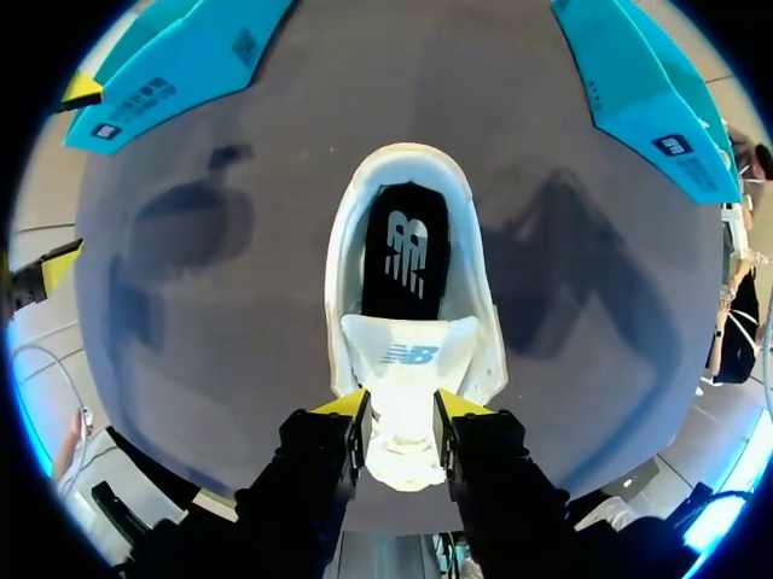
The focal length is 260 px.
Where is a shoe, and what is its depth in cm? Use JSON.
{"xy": [414, 331], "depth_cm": 12.1}
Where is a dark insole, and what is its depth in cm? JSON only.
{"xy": [406, 238], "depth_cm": 16.9}
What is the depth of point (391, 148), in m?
0.092
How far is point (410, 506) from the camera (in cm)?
27.6
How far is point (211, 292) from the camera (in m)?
0.210
